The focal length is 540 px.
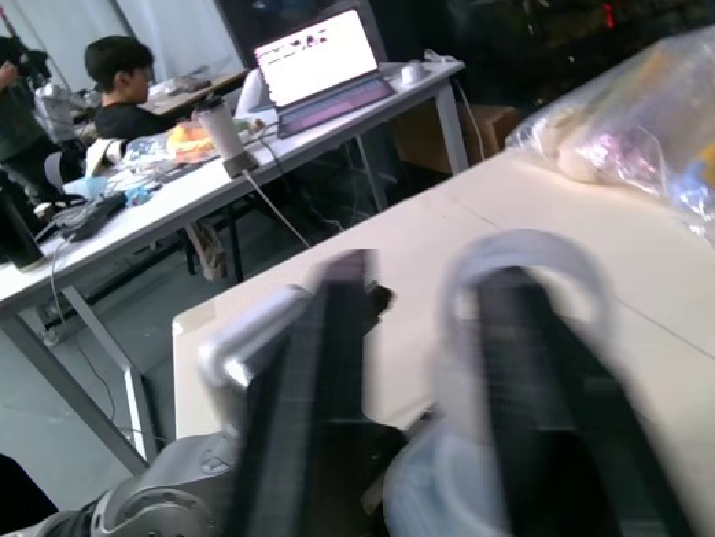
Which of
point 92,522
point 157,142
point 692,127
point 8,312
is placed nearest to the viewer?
point 92,522

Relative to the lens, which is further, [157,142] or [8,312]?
[157,142]

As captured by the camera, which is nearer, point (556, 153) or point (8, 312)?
point (556, 153)

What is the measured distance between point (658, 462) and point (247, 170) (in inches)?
52.81

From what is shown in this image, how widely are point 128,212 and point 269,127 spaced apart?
495mm

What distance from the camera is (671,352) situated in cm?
39.3

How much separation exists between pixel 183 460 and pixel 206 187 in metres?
1.172

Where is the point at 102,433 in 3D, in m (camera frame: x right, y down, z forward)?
(-0.658, 0.424, 1.422)

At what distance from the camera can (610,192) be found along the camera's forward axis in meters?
0.587

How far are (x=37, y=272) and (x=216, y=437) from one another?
1.226 meters

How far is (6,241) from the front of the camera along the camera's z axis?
4.216 ft

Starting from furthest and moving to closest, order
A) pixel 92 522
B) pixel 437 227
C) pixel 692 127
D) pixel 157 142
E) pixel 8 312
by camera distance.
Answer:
1. pixel 157 142
2. pixel 8 312
3. pixel 437 227
4. pixel 692 127
5. pixel 92 522

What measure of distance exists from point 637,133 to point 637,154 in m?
0.028

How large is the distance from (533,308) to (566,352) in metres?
0.010

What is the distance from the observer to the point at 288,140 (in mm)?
1463

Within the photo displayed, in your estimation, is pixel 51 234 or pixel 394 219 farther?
pixel 51 234

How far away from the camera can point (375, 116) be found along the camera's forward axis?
147.3cm

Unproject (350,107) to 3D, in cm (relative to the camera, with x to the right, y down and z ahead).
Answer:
(-1.8, -44.9, 150.0)

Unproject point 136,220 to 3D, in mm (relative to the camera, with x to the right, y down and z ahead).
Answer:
(-540, -119, 1332)

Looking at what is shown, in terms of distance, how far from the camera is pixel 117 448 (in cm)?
145.2

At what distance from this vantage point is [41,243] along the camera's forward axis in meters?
1.434

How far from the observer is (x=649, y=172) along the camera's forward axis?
0.532 m

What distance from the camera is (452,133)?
5.354 feet
